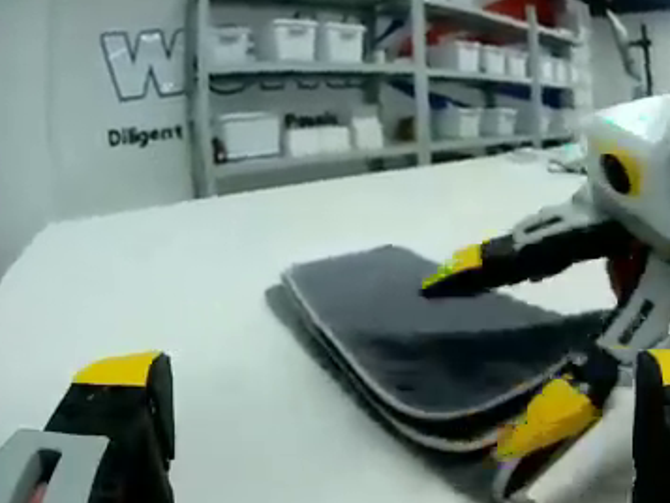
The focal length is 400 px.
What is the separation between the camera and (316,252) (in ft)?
1.985

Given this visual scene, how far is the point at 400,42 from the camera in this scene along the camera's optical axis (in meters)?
3.145

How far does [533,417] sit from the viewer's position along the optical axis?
152mm

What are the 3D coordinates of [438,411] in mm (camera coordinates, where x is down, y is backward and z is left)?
(101, -226, -59)

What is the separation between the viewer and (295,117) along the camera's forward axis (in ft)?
9.584

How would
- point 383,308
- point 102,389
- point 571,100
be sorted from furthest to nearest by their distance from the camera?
1. point 571,100
2. point 383,308
3. point 102,389

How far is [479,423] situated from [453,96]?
3.896m

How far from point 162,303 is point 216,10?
8.647 ft

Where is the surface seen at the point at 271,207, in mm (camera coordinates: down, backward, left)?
(-99, -916, 149)

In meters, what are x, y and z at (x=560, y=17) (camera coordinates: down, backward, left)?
(-2.933, -3.837, -2.831)

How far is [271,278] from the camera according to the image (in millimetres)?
517

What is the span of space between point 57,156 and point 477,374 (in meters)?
2.751

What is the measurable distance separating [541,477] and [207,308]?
1.220ft

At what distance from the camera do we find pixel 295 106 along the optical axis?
9.518 ft

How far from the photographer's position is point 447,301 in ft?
1.235

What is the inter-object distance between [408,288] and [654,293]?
10.90 inches

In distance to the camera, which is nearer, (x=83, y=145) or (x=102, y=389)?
(x=102, y=389)

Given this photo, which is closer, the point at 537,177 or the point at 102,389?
the point at 102,389

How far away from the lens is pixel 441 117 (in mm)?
3303

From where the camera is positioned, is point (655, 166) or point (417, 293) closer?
point (655, 166)

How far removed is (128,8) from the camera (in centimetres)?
205.9

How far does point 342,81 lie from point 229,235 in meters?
2.690

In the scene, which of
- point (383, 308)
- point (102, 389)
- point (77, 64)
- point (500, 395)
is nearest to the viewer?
point (102, 389)
